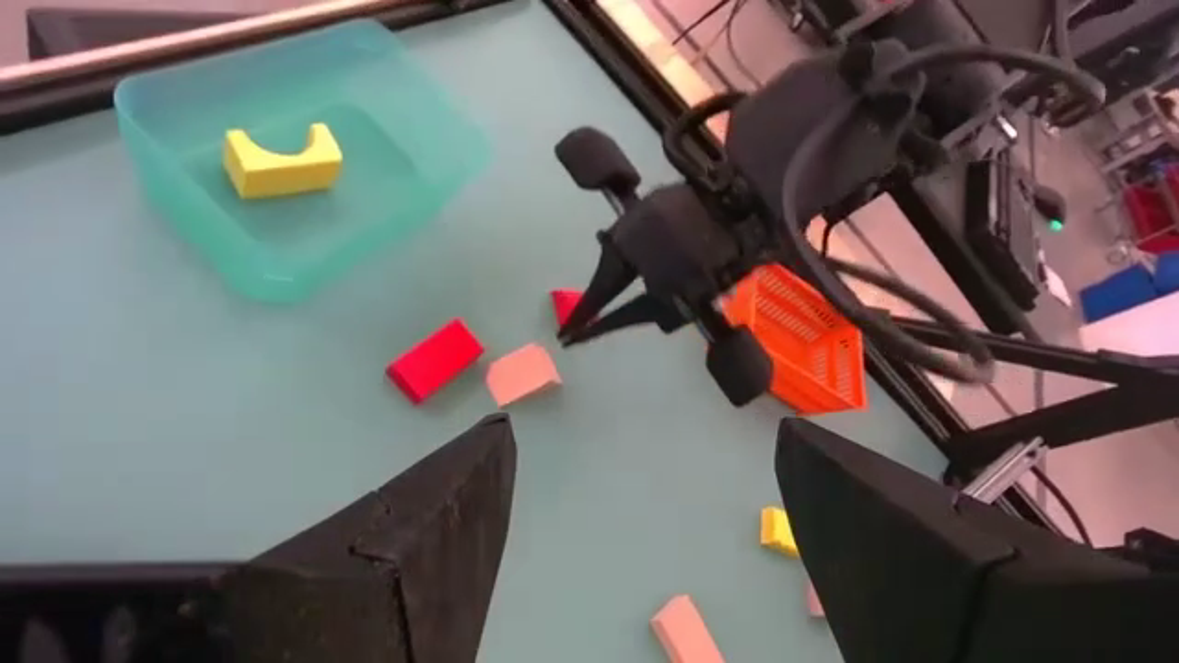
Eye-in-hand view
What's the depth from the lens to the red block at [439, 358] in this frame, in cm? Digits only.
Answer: 39.0
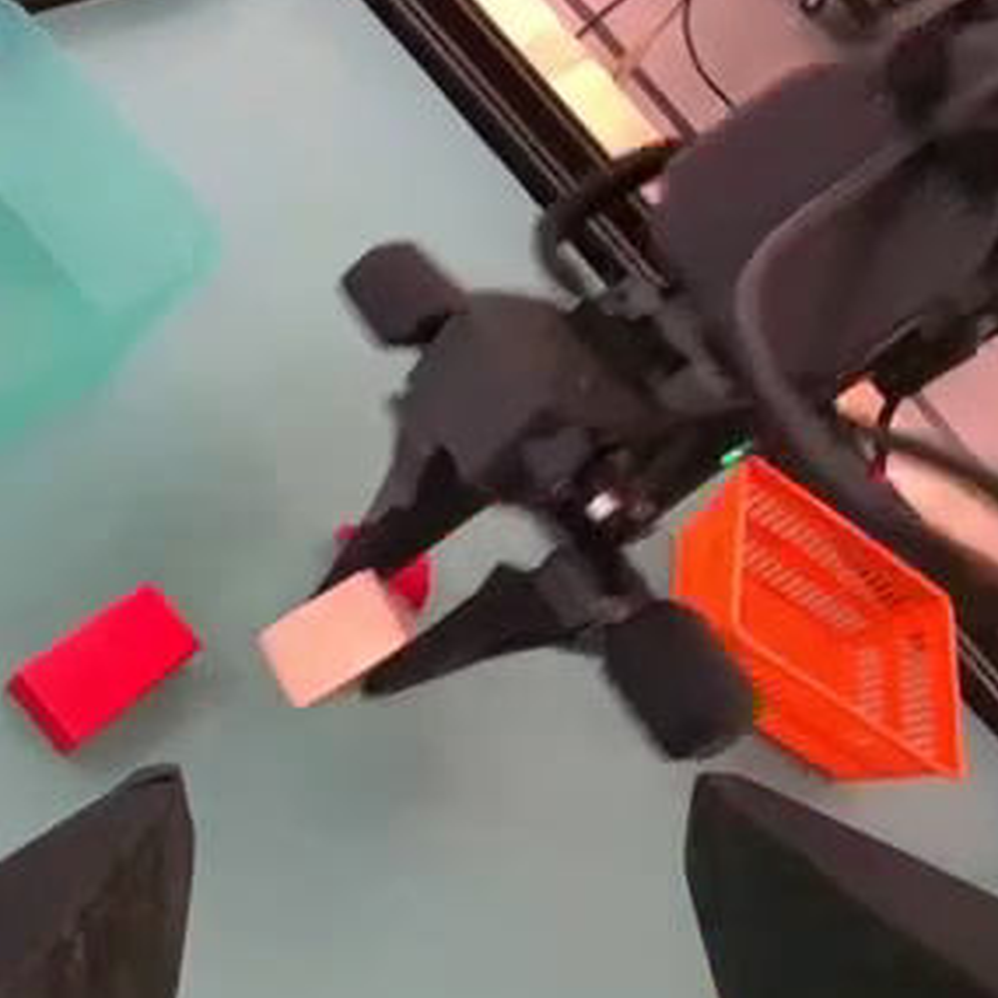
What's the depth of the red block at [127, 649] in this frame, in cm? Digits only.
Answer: 37.7
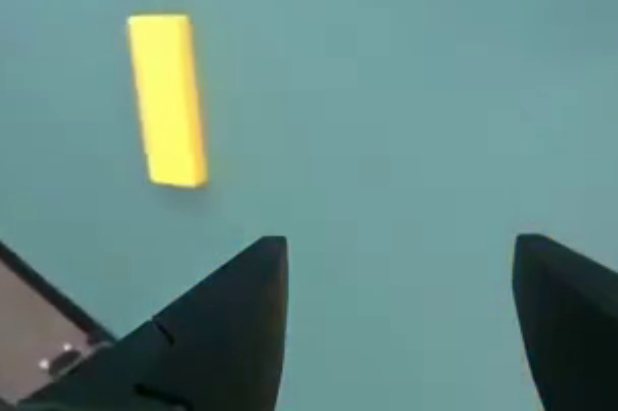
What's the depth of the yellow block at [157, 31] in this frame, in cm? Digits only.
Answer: 33.5
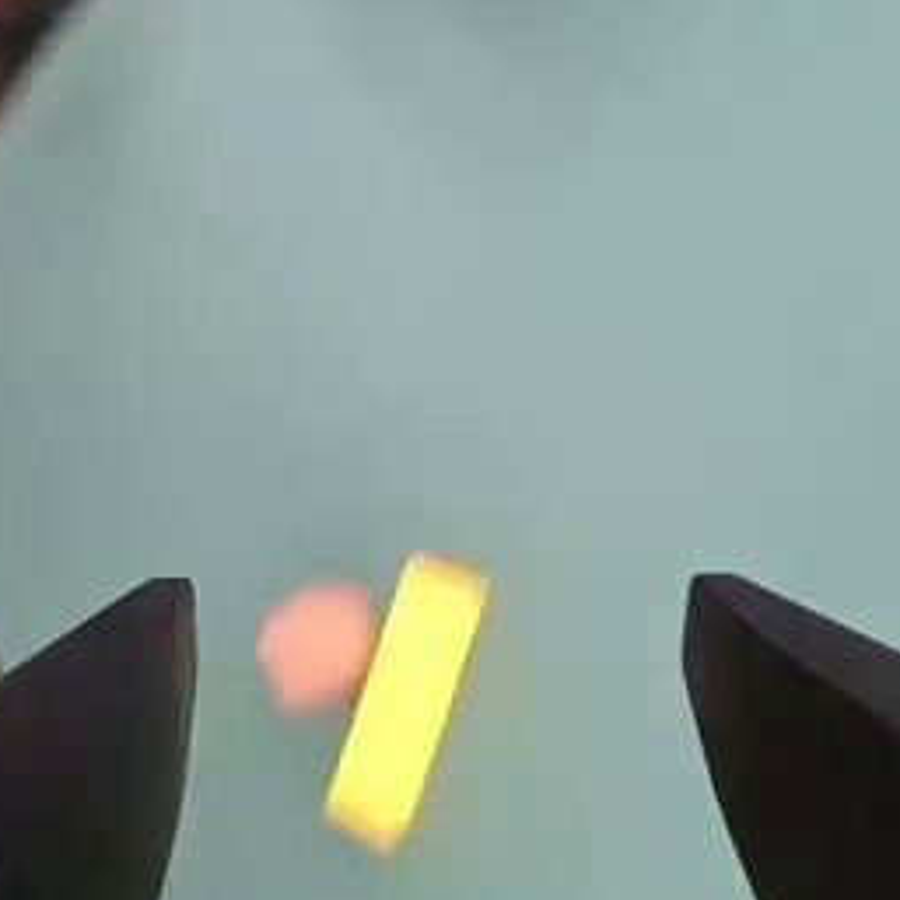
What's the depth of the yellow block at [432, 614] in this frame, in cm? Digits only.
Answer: 40.1
